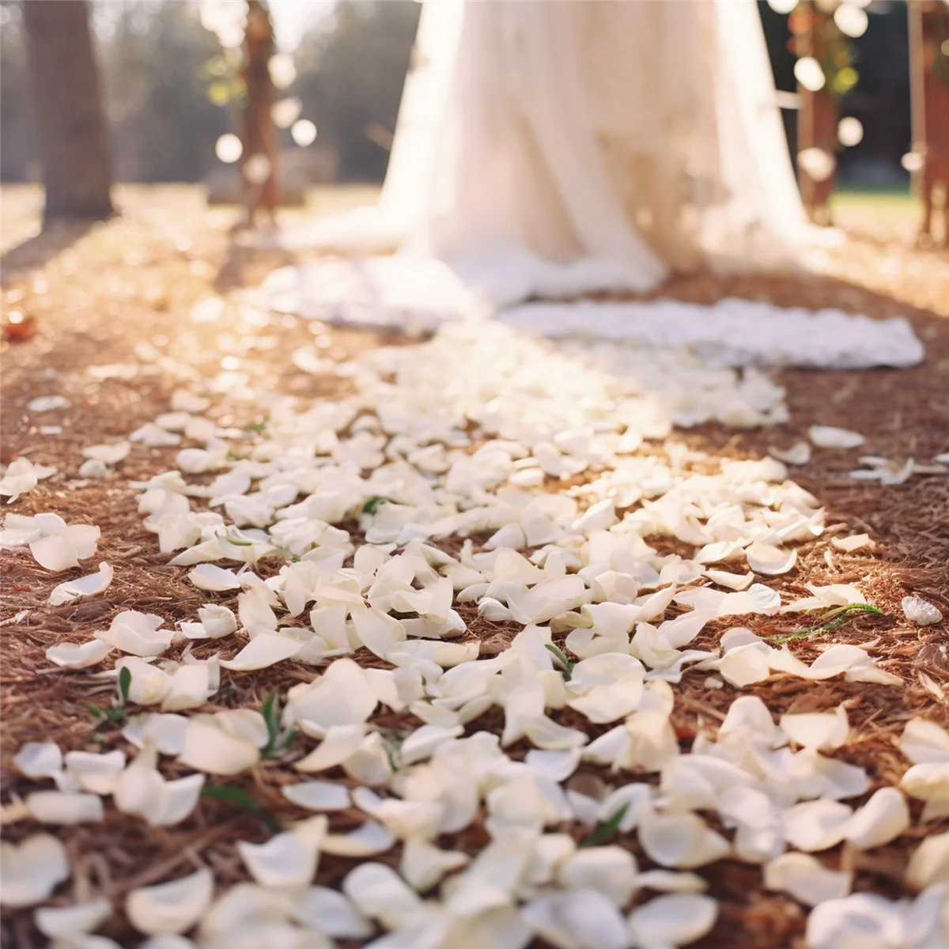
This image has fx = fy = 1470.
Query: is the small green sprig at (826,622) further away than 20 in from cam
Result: Yep.
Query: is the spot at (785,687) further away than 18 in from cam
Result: Yep.
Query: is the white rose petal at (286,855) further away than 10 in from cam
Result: Yep.
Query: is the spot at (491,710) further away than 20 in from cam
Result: Yep.
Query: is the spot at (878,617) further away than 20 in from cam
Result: Yep.
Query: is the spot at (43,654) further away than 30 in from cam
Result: Yep.
